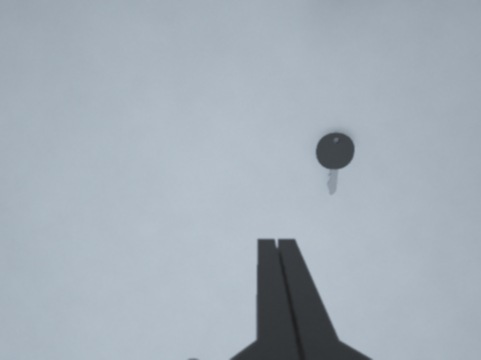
- How far ahead, along the approach direction, is the key at <335, 155> from the gripper fingers (m)?
- 0.114 metres
- What's the end-effector-frame vertical offset between the gripper's line and the key at <335, 155> (m)?
- up by 0.018 metres
- Looking at this frame, how far are the fingertips from the point at <326, 201> (m)?
- 0.129 metres
- In the tool frame, what's the up/down move from the current aim to the point at <275, 13> (m)?
- up by 0.108 metres
